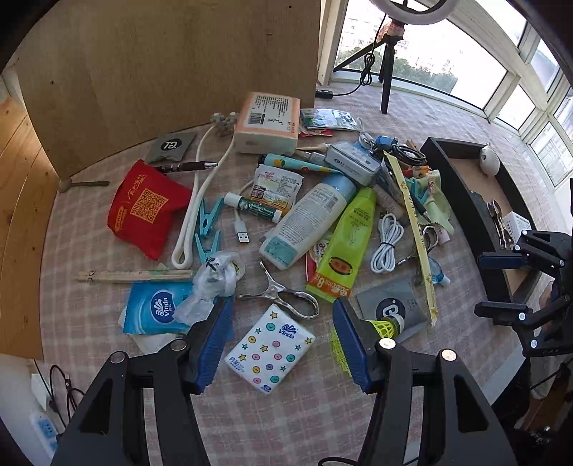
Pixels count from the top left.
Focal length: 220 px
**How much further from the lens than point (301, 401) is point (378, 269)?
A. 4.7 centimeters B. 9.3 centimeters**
A

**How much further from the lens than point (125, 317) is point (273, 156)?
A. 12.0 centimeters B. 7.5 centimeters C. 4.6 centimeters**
B

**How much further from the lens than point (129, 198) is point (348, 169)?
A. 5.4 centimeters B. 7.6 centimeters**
A

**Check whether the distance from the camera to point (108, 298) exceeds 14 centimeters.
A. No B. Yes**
B

